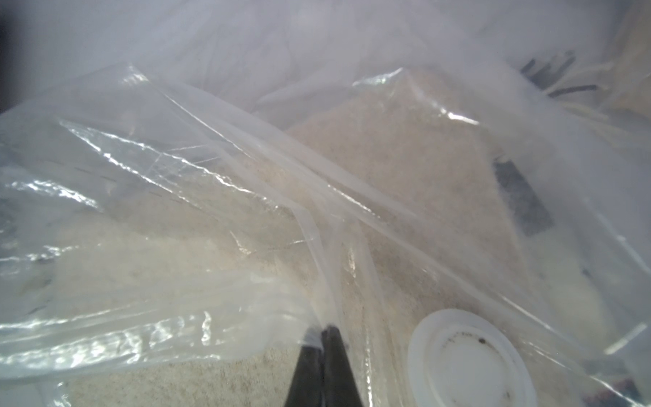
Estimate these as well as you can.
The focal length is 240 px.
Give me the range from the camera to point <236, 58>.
24.0 centimetres
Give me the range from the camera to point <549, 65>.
19.4 centimetres
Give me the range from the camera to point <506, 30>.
20.2 centimetres
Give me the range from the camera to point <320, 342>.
9.7 centimetres
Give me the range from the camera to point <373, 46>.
21.9 centimetres
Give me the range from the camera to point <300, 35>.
23.2 centimetres
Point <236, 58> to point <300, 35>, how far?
6.7 centimetres
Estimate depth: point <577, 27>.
19.4 centimetres
